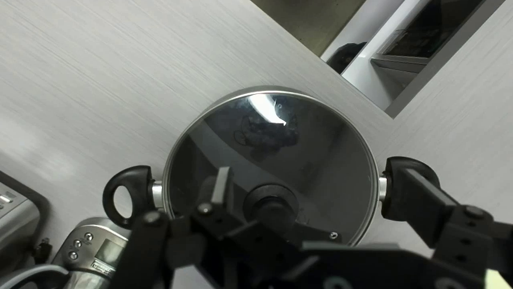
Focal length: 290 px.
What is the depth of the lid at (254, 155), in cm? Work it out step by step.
True size ≈ 22.7 cm
Opposite edges: (178, 139), (377, 182)
Size in pixels = √((377 − 178)² + (182 − 139)²) = 204 px
Depth = focal length × true size ÷ size in pixels = 290 × 22.7 ÷ 204 = 32.3 cm
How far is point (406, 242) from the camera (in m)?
0.492
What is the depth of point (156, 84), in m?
0.406
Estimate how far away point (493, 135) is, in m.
0.433
